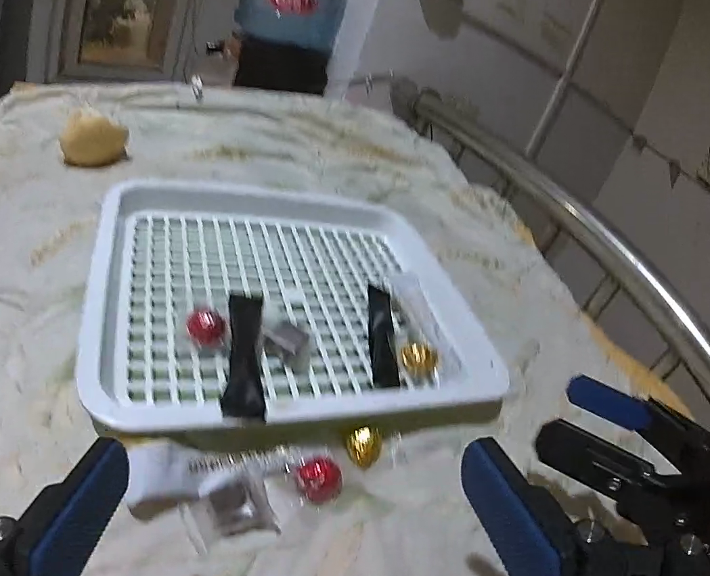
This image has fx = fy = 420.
The depth of pixel (x=502, y=319) is 444 mm.
The distance separating pixel (x=308, y=222) and pixel (x=500, y=5) is roughly 909 mm.
Of pixel (x=71, y=274) and pixel (x=500, y=5), the more remote from the camera is pixel (x=500, y=5).
Along the camera's viewing axis, pixel (x=622, y=144) is 1339 mm out.
